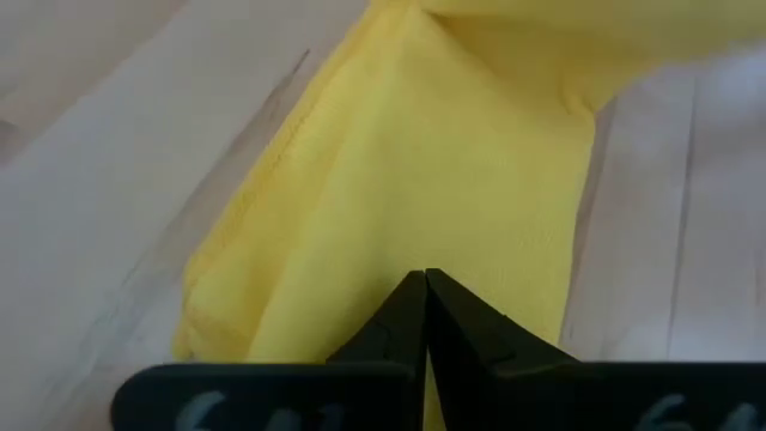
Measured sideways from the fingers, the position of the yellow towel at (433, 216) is 0.5 centimeters right.
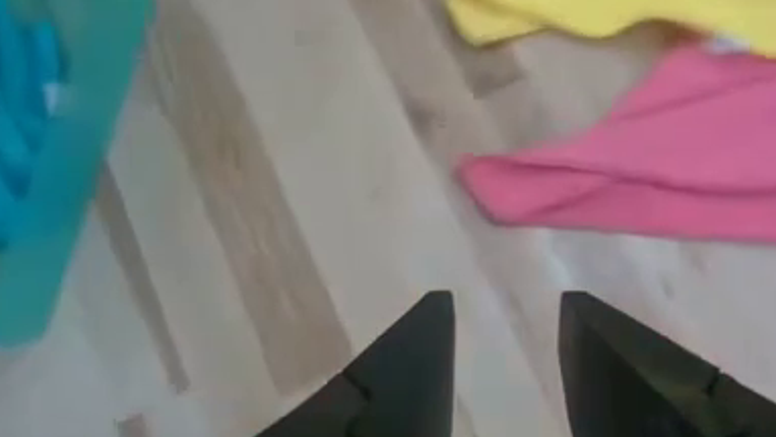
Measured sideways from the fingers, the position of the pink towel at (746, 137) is 17.3 centimeters right.
